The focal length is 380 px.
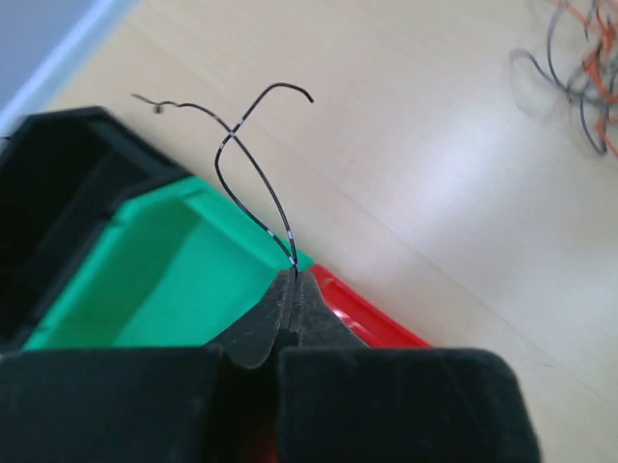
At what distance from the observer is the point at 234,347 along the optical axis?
7.5cm

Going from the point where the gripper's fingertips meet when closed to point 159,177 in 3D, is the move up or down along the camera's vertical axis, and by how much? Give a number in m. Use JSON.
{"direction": "up", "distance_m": 0.061}

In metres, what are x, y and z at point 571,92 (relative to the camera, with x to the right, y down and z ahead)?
(0.203, -0.113, 0.292)

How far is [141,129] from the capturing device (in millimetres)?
360

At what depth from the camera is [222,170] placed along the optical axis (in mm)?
337

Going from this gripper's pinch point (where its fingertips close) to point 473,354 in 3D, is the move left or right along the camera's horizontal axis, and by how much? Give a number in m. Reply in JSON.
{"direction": "right", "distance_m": 0.021}

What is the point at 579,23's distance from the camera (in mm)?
299

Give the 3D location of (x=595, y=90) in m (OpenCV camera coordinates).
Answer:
(0.219, -0.113, 0.288)

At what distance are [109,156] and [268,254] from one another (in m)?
0.19

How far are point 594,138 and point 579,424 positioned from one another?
0.681 ft

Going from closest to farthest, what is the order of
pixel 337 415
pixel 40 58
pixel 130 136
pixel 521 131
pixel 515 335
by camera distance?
1. pixel 337 415
2. pixel 515 335
3. pixel 521 131
4. pixel 130 136
5. pixel 40 58

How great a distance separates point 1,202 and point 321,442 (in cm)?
37.2

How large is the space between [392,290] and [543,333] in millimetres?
110

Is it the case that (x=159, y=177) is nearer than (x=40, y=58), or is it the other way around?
(x=159, y=177)

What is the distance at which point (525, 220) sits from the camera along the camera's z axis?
284 mm

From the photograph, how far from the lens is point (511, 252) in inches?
11.10

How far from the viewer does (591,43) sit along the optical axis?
29.5 centimetres

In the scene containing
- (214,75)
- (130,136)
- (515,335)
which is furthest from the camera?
(214,75)

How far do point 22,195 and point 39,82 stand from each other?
15.9 cm

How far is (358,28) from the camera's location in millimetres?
334

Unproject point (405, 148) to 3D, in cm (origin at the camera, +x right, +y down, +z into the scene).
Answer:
(7.7, -7.3, 31.0)

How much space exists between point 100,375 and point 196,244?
30.9 cm

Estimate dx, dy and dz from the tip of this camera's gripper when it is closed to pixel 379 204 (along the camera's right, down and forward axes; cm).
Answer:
(6.0, -4.2, 15.7)

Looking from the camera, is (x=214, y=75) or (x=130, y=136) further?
(x=214, y=75)

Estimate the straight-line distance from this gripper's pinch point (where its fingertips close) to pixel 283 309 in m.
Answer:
0.05

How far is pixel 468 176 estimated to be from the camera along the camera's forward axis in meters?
0.30

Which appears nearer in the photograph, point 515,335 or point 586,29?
point 515,335
